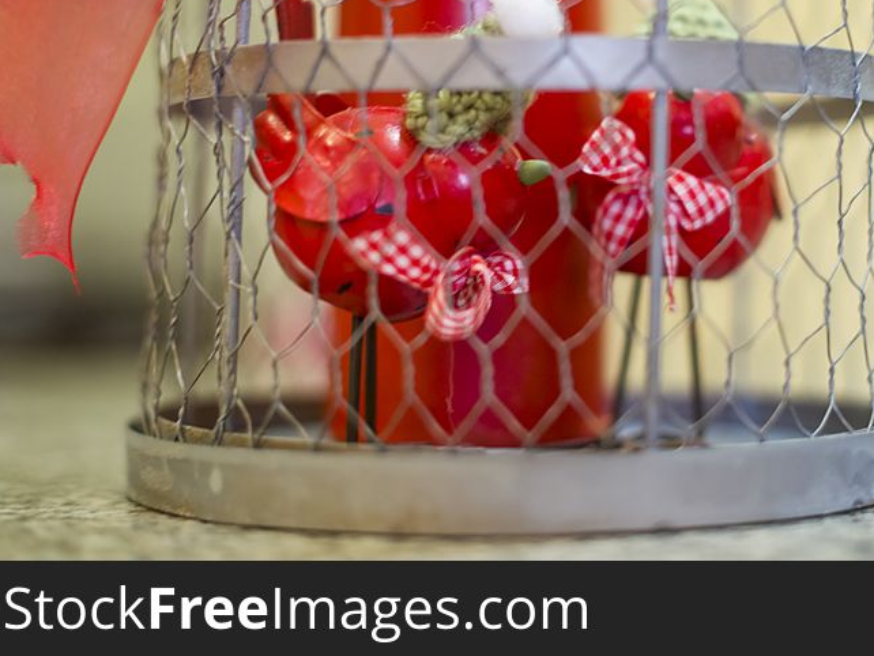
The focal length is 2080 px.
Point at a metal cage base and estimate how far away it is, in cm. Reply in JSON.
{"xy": [524, 485], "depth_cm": 45.2}
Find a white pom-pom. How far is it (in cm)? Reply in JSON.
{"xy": [526, 7], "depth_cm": 46.8}
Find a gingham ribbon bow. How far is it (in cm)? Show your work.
Position in the image: (635, 195)
Edge pixels: (586, 143), (697, 229)
Size in the image = √((697 - 586)² + (229 - 143)²) = 140 px
Actual size ≈ 3.4 cm
Depth = focal length × actual size / size in the image = 2080 × 3.4 / 140 = 50.5 cm
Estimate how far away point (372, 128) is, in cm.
48.5
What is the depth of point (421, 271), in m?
0.479
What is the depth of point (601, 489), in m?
0.454
